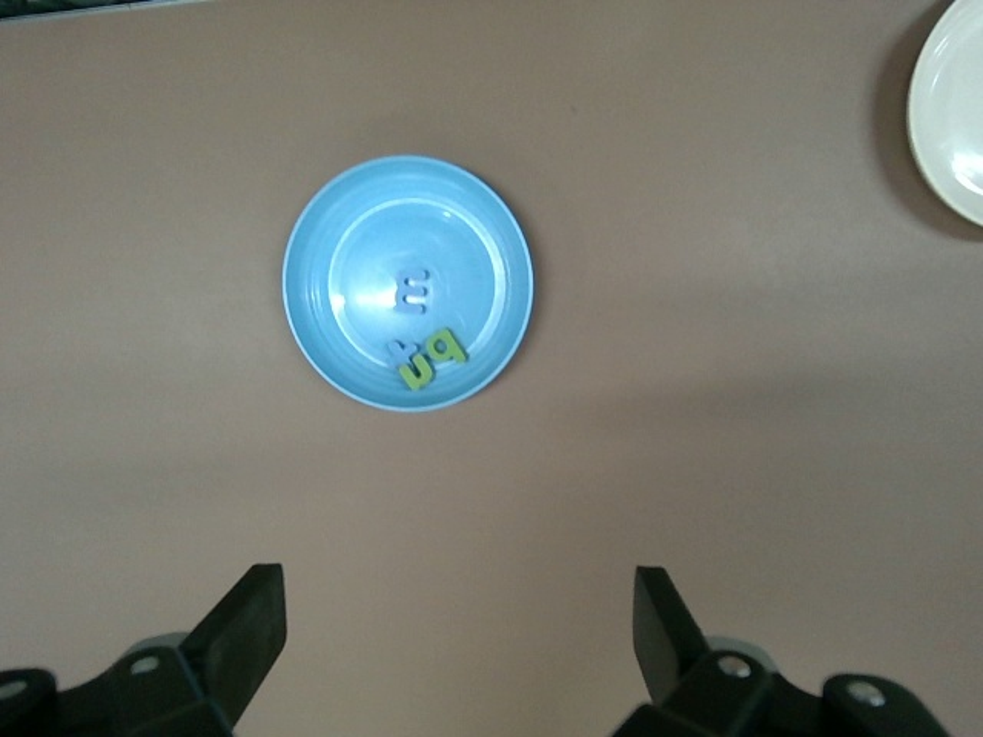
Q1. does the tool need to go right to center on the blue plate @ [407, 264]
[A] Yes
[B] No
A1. [B] No

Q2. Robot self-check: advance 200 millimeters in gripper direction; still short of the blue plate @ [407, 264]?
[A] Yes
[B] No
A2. [A] Yes

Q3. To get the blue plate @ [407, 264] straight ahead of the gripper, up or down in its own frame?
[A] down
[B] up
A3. [B] up

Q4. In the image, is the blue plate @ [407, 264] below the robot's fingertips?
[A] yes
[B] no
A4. [B] no

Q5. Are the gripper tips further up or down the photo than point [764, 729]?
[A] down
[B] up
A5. [B] up

